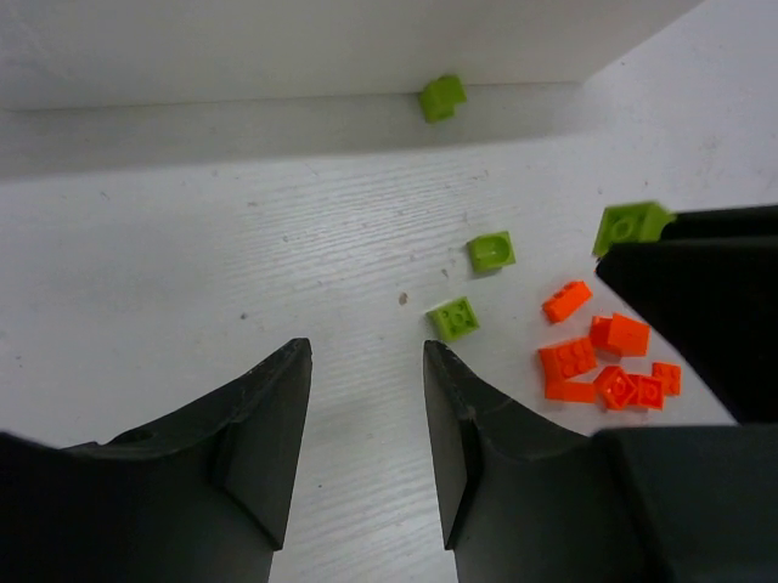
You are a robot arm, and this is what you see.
The lime-green lego at (627,224), when compared with the stray green brick at (490,249) in the photo, sits on the right.
Compared with the lime-green lego at (627,224), the stray green brick at (490,249) is, in distance from the camera, farther.
